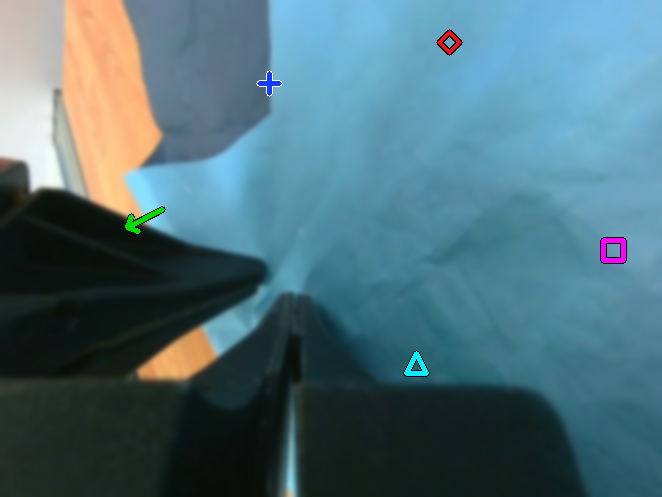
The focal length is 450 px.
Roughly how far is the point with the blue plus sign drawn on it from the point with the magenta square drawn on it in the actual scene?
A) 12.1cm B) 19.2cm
A
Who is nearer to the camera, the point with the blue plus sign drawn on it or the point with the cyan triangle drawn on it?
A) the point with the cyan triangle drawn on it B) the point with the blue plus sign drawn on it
A
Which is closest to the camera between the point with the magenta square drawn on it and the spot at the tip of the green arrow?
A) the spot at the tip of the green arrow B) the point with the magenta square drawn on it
B
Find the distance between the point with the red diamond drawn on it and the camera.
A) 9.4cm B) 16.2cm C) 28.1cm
A
